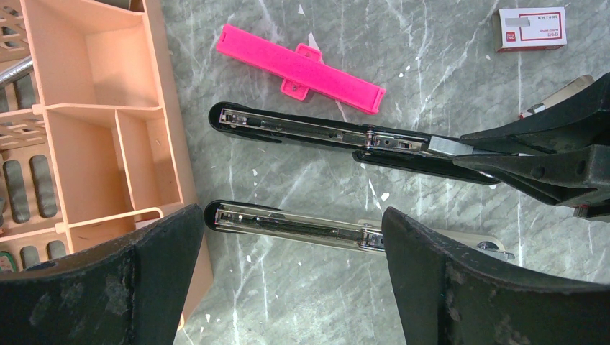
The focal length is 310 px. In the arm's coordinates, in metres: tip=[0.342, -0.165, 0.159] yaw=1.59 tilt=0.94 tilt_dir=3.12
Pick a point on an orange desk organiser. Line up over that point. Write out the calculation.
Orange desk organiser: at (102, 123)
Going straight down, the gripper lands at: (288, 201)
Offset right in the image ≈ -0.155 m
Offset up in the image ≈ 0.063 m
Image right, in the arm's axes = (cos(yaw), sin(yaw)) = (cos(1.59), sin(1.59)) = (-0.019, 1.000)
Image up, in the arm's axes = (-sin(yaw), cos(yaw)) = (-1.000, -0.019)
Move = offset right × image right + offset up × image up = -0.155 × (-0.019, 1.000) + 0.063 × (-1.000, -0.019) = (-0.060, -0.156) m
Goal = tip + move = (0.342, -0.165) + (-0.060, -0.156) = (0.282, -0.321) m
Length of the move = √((-0.060)² + (-0.156)²) = 0.167 m
Lined up before moving (within 0.02 m)? 0.167 ≥ 0.02, so no
